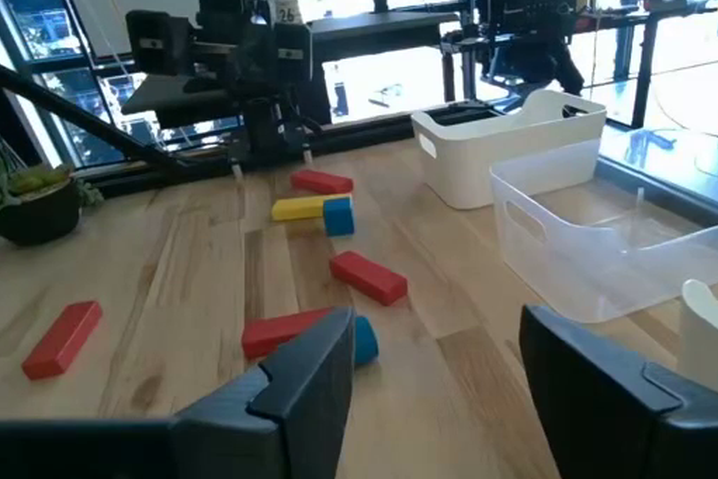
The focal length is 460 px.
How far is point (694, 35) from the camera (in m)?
3.728
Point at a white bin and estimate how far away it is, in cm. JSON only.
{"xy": [602, 250], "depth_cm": 28.5}
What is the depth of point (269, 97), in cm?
66.3
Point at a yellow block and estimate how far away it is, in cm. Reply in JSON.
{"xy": [298, 208], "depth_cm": 51.6}
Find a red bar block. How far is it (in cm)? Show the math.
Position in the image: (55, 351)
Opposite edges: (34, 380), (93, 301)
Size in pixels = sqrt((93 - 34)^2 + (380 - 301)^2) = 99 px
True size: about 7.6 cm
Distance from the camera = focal length * true size / size in pixels = 460 * 7.6 / 99 = 35.3 cm
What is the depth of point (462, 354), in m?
0.309
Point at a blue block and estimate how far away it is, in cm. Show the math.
Position in the image: (336, 207)
Opposite edges: (336, 198), (340, 234)
Size in pixels = sqrt((340 - 336)^2 + (234 - 198)^2) = 36 px
True size: about 3.8 cm
Distance from the camera = focal length * true size / size in pixels = 460 * 3.8 / 36 = 48.6 cm
